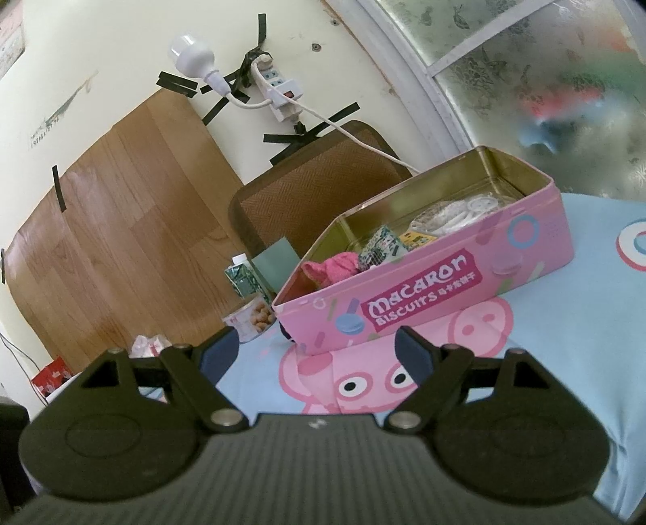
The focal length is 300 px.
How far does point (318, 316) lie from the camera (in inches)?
10.95

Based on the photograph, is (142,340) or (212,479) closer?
(212,479)

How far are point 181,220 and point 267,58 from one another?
1.213 feet

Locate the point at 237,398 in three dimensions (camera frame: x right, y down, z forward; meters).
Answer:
(-0.087, 0.157, 0.304)

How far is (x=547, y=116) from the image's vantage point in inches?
12.76

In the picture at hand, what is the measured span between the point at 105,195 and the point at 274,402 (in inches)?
22.70

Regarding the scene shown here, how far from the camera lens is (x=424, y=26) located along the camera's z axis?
0.424 m

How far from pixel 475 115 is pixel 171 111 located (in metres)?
0.623

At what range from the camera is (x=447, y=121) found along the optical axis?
0.559 metres

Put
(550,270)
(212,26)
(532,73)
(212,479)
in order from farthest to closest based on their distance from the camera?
1. (212,26)
2. (532,73)
3. (550,270)
4. (212,479)

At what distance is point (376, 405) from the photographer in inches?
7.67

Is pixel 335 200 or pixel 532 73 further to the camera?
pixel 335 200

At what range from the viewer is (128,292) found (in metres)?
0.587

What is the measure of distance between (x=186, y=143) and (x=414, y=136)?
1.620ft

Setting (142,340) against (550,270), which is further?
(142,340)

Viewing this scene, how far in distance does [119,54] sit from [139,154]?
0.313 m

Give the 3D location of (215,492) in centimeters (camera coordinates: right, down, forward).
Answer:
(-1.6, 3.7, 3.5)

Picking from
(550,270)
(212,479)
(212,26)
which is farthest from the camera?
(212,26)

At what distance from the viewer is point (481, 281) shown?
210 millimetres

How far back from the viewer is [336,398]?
0.219 metres

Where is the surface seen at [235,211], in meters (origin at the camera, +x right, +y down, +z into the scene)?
(-0.157, -0.095, 0.582)

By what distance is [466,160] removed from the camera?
428 millimetres

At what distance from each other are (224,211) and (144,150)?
8.91 inches
